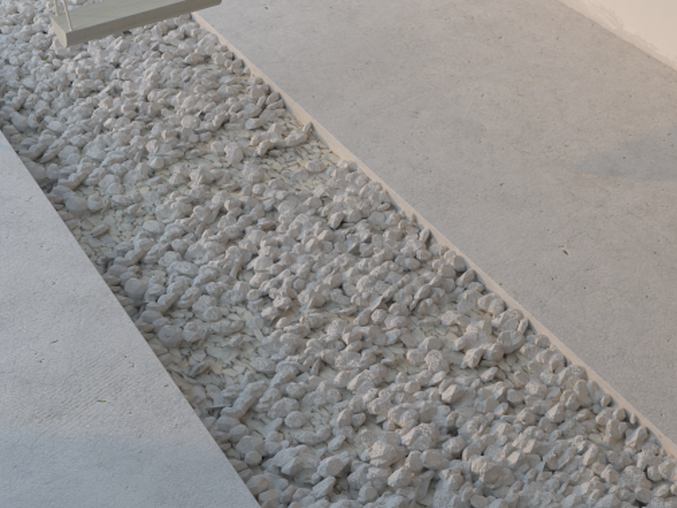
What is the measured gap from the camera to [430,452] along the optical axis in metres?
2.46

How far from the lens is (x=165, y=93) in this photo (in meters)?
3.80

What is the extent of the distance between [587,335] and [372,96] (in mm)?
1242

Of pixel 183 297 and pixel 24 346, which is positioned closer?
pixel 24 346

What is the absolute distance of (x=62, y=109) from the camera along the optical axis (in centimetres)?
374

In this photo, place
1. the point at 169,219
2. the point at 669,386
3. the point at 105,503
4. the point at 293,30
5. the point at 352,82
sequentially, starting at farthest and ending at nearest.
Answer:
1. the point at 293,30
2. the point at 352,82
3. the point at 169,219
4. the point at 669,386
5. the point at 105,503

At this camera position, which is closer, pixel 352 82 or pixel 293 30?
pixel 352 82

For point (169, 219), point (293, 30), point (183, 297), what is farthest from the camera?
point (293, 30)

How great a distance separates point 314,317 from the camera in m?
2.87

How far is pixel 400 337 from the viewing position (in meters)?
2.81

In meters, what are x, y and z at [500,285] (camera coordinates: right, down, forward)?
(0.40, 0.08, 2.90)

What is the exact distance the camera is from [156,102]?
3736 mm

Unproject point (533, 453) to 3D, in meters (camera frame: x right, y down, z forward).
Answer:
(0.41, 0.42, 2.47)

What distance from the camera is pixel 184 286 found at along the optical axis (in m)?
2.98

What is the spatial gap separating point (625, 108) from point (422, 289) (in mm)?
1035

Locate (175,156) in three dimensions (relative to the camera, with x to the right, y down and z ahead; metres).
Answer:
(-0.48, -0.28, 3.52)

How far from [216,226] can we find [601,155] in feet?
3.59

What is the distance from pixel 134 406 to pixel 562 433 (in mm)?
927

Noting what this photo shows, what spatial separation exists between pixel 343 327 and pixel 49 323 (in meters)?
0.69

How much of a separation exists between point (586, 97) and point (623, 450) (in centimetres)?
142

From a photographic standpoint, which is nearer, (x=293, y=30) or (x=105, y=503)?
(x=105, y=503)

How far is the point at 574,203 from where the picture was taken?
10.4ft

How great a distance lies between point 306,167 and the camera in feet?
11.3
